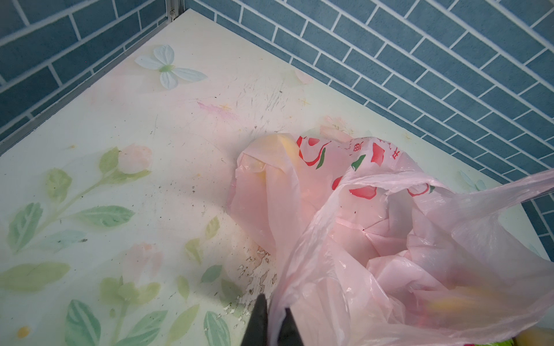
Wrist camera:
Guess how far the spot at pixel (x=75, y=20) is from the lens. Answer: 30.0 centimeters
depth of the spot at pixel (x=80, y=168) Answer: 24.2 centimeters
Which is the more distant of the spot at pixel (x=210, y=268) and the spot at pixel (x=332, y=37)? Answer: the spot at pixel (x=332, y=37)
